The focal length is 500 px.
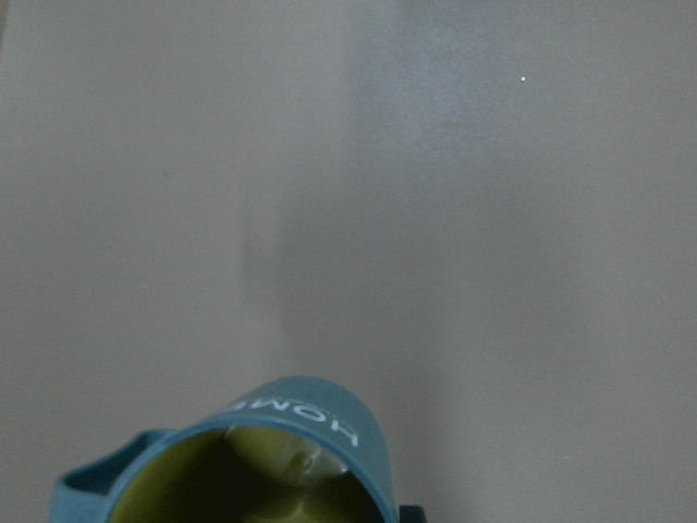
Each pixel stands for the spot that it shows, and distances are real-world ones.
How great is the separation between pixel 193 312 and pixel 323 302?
104 millimetres

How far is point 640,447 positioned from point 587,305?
101 mm

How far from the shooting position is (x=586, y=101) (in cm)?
37.5

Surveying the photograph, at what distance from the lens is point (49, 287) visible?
0.414 meters

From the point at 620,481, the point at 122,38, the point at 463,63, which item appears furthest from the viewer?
the point at 122,38

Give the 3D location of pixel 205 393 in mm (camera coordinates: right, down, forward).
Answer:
(-111, 103, 386)

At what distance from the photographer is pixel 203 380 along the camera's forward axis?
15.25 inches

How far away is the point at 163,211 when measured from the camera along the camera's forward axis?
40.9cm

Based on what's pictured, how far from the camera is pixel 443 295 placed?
1.217ft

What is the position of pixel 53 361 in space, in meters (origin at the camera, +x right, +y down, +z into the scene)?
(-0.239, 0.082, 0.406)

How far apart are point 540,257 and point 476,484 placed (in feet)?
0.547

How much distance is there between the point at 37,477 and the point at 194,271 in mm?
204

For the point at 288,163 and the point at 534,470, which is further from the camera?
the point at 288,163

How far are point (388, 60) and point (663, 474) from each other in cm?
35.8

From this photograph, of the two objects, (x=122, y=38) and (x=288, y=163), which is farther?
(x=122, y=38)

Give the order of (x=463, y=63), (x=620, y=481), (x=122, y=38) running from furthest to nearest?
(x=122, y=38) → (x=463, y=63) → (x=620, y=481)

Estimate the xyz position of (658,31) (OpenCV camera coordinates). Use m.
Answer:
(0.231, -0.171, 0.374)

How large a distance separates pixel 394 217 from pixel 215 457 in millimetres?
222

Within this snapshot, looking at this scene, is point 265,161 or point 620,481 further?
point 265,161

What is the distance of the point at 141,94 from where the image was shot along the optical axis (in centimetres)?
42.5

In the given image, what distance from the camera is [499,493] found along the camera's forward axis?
34.9 cm

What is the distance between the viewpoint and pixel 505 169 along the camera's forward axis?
37.7 cm

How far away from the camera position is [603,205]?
36.4 cm
